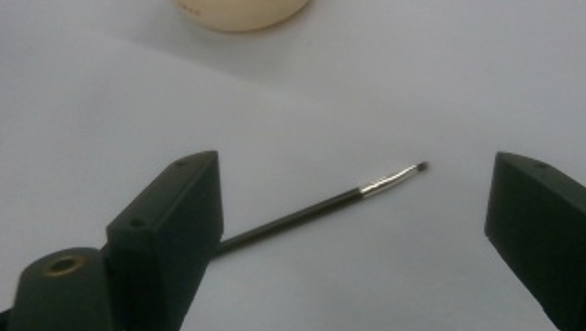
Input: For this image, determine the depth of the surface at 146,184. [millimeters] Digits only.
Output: 203
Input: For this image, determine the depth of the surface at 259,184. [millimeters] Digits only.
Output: 196
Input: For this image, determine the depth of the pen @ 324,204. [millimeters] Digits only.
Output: 184
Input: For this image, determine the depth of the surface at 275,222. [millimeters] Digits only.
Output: 183
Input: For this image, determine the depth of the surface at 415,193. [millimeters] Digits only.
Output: 184
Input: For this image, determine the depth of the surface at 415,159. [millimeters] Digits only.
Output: 193
